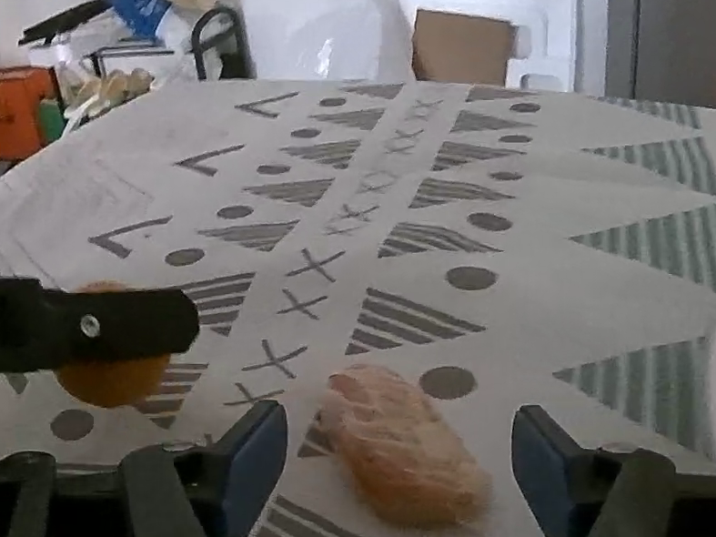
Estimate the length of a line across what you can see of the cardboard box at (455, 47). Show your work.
Physical size ≈ 24.6 cm
Edges: (413, 43), (512, 54)
Size in pixels = √((512 - 413)² + (54 - 43)²) = 100 px
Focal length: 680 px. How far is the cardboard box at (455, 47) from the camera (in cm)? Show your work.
Distance = focal length × physical size / size in pixels = 680 × 24.6 / 100 = 167.3 cm
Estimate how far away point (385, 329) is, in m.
0.25
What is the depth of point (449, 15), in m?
1.57
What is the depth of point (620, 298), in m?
0.25
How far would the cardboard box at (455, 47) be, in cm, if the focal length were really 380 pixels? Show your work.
Distance = focal length × physical size / size in pixels = 380 × 24.6 / 100 = 93.5 cm
